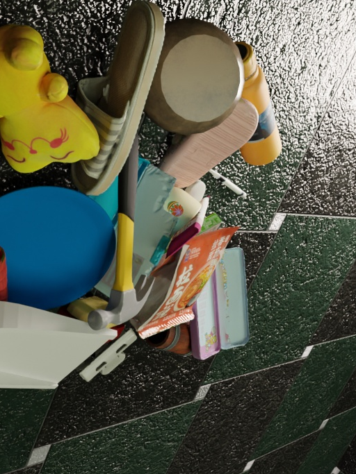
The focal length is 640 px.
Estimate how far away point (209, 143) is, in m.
0.994
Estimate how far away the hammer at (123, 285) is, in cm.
91.8
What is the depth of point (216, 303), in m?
1.286
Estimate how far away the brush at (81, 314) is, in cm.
104.8
